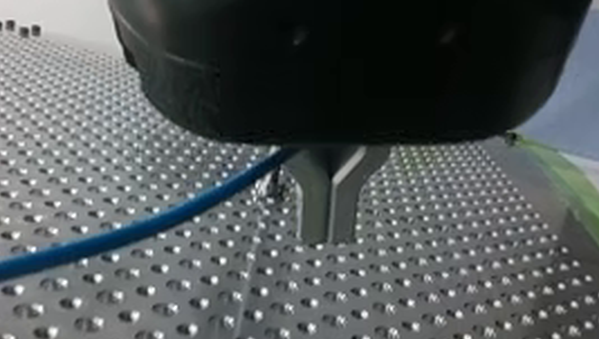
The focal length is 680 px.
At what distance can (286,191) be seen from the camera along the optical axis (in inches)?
15.36

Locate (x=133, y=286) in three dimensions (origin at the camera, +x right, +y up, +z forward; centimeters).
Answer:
(-6.0, -4.2, 24.4)

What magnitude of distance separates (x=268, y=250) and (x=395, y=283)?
0.058 meters

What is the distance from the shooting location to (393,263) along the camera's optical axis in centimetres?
32.2

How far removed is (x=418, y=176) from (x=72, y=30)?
0.904 meters

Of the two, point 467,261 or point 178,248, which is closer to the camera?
point 178,248

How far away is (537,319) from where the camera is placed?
11.51 inches

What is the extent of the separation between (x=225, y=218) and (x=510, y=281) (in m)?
0.140

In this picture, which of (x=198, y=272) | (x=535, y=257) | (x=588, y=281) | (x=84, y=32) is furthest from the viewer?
(x=84, y=32)

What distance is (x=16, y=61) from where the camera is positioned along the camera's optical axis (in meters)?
0.583

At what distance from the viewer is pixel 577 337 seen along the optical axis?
0.933 ft

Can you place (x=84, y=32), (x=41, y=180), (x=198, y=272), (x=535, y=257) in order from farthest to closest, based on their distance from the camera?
1. (x=84, y=32)
2. (x=535, y=257)
3. (x=41, y=180)
4. (x=198, y=272)

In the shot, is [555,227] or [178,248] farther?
[555,227]

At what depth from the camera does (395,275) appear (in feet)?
1.005

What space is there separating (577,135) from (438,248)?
66.0cm

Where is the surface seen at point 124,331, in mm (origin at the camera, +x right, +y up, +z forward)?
(-56, -52, 215)

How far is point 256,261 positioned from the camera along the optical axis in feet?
0.949

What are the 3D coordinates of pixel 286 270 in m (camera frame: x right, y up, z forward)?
(-0.006, -0.043, 0.288)

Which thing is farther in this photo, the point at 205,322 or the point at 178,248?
the point at 178,248

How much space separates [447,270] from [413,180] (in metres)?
0.157

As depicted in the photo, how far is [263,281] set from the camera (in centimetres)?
27.1

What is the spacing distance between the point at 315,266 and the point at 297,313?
0.170 feet

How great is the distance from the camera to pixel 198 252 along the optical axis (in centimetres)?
28.5
